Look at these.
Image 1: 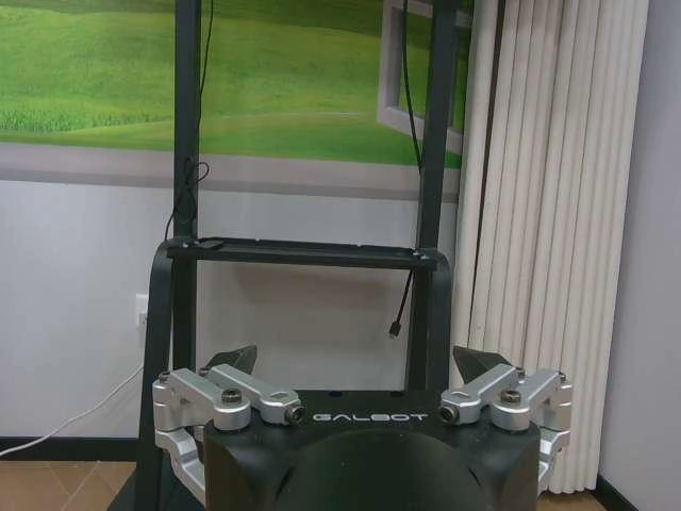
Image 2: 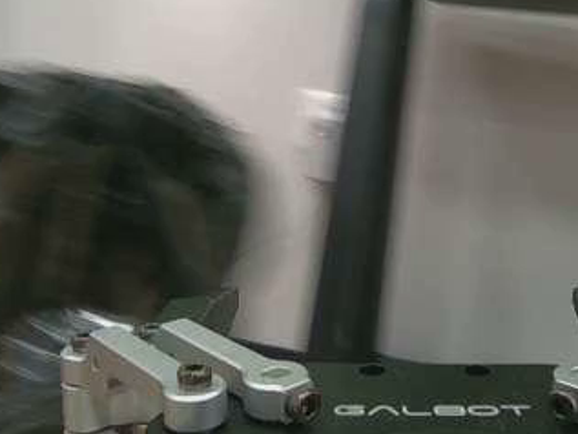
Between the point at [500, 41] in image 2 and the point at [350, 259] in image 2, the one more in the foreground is the point at [350, 259] in image 2.
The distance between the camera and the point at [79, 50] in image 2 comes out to 109.5 centimetres.
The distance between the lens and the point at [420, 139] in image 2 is 95.7 centimetres.
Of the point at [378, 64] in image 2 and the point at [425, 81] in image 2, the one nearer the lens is the point at [378, 64] in image 2.
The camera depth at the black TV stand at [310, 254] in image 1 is 72.0 centimetres.
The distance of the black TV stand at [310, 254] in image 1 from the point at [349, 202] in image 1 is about 32.4 centimetres.
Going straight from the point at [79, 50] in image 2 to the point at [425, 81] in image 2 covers 52.6 centimetres.
